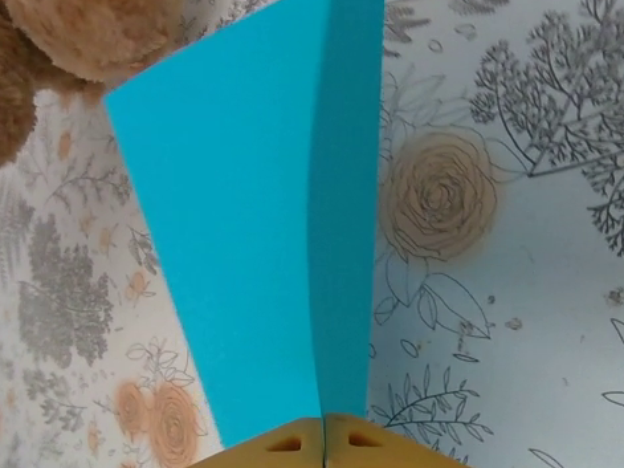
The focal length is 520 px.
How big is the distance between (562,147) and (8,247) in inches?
17.07

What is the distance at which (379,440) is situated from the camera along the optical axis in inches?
3.11

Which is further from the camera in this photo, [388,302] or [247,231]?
[388,302]

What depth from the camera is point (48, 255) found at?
369 millimetres

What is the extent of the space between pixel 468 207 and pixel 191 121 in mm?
85

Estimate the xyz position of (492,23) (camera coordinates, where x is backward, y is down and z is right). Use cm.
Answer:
(-15.0, -6.0, 5.2)

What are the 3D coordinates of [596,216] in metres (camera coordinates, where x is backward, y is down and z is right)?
(-0.127, -0.004, 0.070)

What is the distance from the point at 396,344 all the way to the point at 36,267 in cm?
31.7

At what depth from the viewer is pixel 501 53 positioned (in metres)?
0.148

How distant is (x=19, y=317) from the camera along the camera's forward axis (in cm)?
40.5

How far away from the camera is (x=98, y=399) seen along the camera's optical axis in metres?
0.304

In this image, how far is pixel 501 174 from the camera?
14.5 cm

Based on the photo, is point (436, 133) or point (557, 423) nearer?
point (557, 423)

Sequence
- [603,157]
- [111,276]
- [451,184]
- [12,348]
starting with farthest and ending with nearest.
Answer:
[12,348], [111,276], [451,184], [603,157]

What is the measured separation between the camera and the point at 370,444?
79mm

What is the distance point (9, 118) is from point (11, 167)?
22.7 cm

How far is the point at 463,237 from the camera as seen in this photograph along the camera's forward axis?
5.98 inches

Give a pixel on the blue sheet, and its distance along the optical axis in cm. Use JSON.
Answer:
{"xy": [256, 228], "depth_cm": 10.3}
